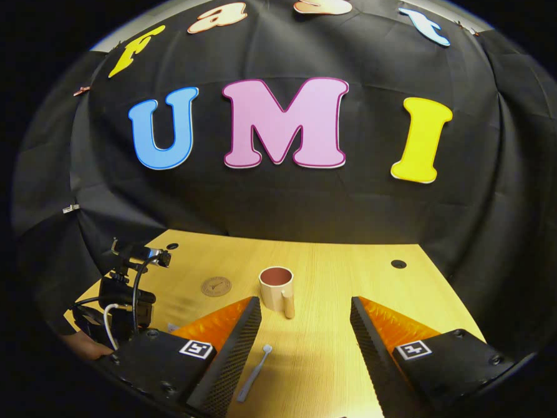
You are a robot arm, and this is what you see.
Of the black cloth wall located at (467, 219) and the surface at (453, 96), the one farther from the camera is the black cloth wall located at (467, 219).
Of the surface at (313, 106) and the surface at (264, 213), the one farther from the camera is the surface at (264, 213).
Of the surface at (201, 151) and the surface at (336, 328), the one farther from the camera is the surface at (201, 151).
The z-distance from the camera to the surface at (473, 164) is 43 cm.
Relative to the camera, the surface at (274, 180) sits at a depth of 60 cm.
